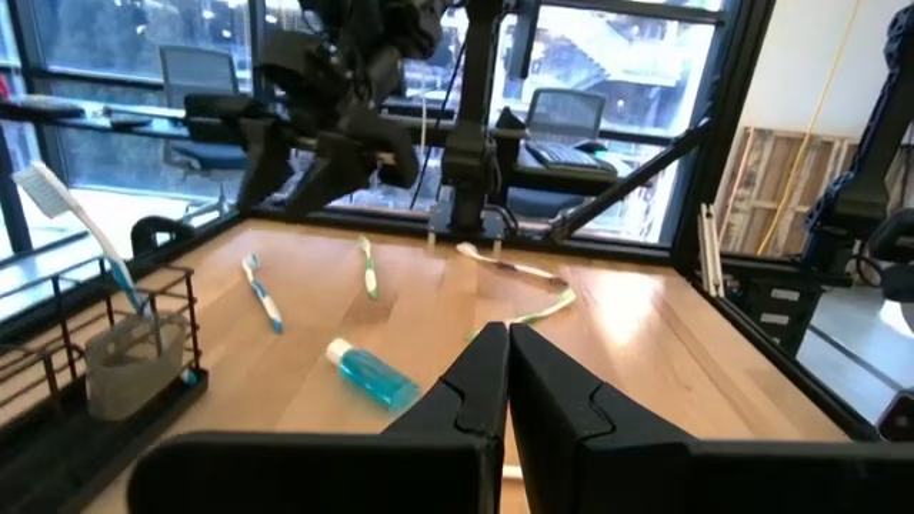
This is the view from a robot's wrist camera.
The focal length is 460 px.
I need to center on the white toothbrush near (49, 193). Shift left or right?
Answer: Left, that's it.
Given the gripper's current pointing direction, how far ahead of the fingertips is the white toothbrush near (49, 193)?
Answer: Around 16.1 cm to go.
